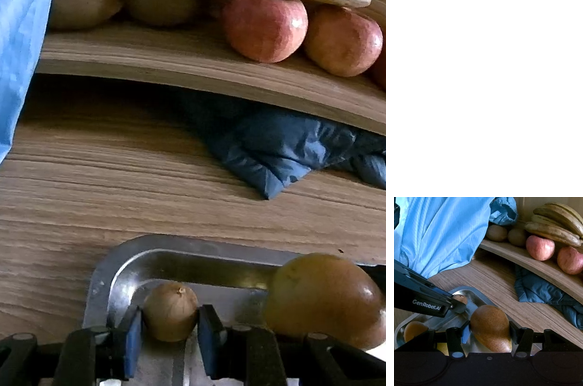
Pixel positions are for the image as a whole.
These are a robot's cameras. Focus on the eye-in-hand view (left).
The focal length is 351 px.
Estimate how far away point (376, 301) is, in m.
0.146
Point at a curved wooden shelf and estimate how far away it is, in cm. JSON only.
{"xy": [213, 67], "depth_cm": 20.9}
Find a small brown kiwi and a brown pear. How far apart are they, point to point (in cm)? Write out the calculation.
Small brown kiwi: pixel (170, 311), depth ≈ 15.4 cm
Brown pear: pixel (327, 301), depth ≈ 14.7 cm
Offset in the image plane ≈ 7.2 cm
Depth offset = 15.4 − 14.7 = 0.7 cm
Distance = √(offset in the image plane² + depth offset²) = √(7.2² + 0.7²) = 7.2 cm
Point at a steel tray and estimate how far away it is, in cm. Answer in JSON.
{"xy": [118, 274], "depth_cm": 17.4}
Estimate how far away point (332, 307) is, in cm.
14.6
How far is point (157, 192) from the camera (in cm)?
22.8
